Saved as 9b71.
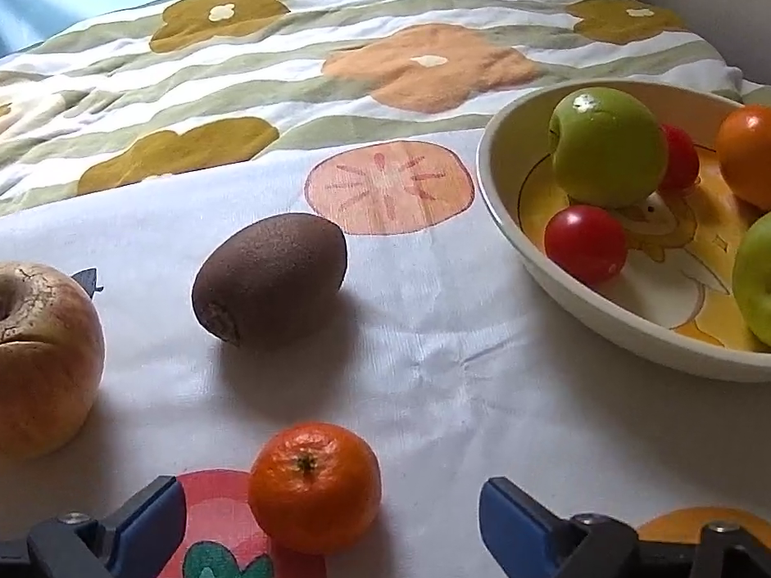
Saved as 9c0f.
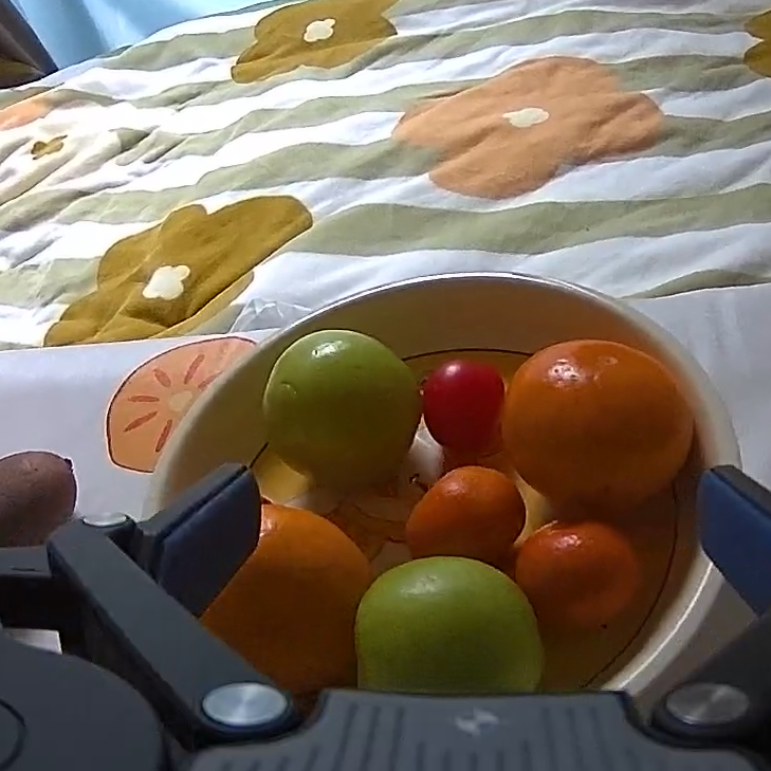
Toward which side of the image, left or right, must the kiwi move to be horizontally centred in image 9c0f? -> right
